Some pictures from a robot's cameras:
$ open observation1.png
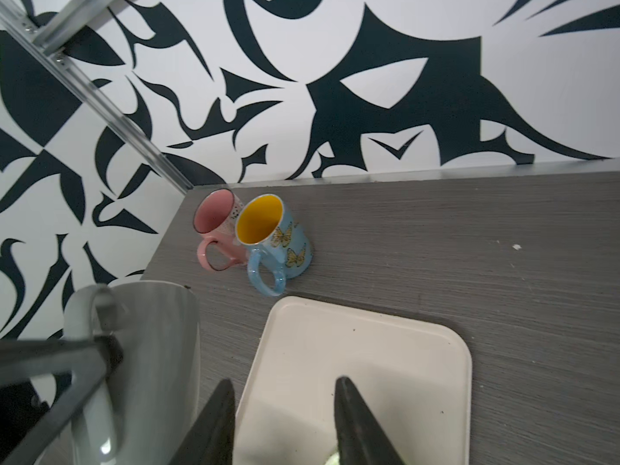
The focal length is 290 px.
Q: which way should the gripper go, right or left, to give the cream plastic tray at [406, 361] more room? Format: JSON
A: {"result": "left"}
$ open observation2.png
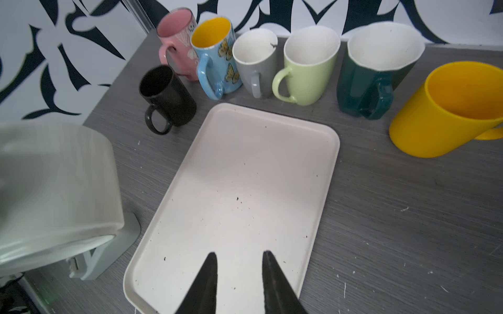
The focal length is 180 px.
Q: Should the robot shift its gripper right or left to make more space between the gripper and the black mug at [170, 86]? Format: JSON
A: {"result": "right"}
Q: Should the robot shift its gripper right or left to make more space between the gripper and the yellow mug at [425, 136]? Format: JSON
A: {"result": "left"}
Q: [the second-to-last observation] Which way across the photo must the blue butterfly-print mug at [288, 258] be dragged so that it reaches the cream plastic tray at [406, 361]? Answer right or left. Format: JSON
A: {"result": "right"}
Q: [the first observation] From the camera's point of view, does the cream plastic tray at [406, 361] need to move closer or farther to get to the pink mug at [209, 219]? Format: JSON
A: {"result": "farther"}
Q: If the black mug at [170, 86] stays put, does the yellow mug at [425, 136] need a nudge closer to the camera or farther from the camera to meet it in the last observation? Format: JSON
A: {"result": "farther"}
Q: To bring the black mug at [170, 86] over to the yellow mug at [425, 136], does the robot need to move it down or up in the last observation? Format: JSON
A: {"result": "down"}
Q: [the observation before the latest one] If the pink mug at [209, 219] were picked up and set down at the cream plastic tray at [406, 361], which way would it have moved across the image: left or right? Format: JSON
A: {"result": "right"}
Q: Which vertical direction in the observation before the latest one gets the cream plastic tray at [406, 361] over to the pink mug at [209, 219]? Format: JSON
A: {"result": "up"}
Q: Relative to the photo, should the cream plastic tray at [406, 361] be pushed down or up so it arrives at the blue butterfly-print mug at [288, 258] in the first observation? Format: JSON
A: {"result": "up"}
